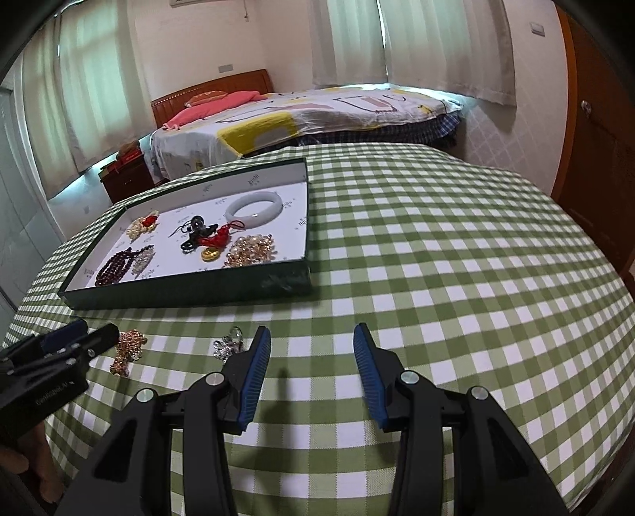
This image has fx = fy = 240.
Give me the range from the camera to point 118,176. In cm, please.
I'd estimate 148.2 centimeters.

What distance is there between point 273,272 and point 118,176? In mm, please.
About 2260 millimeters apart.

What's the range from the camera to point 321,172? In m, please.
I'd estimate 0.339 meters.

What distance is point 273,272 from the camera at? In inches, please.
Estimated at 6.3 inches.

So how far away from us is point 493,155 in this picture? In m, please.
Its depth is about 1.057 meters.

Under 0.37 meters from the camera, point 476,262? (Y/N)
Y.

